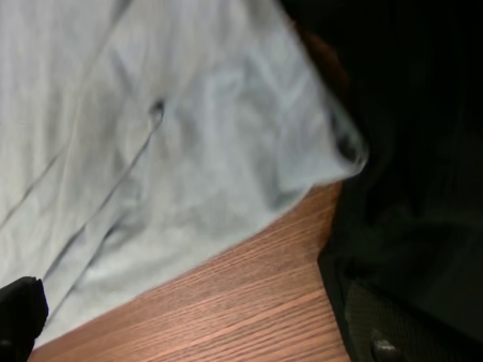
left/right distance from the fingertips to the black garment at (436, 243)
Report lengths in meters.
right by 0.120 m
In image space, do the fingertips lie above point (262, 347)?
yes
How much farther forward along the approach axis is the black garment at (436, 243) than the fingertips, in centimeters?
7.0 cm
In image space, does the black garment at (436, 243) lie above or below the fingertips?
above
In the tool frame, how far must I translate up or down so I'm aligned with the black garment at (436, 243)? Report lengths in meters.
down by 0.035 m
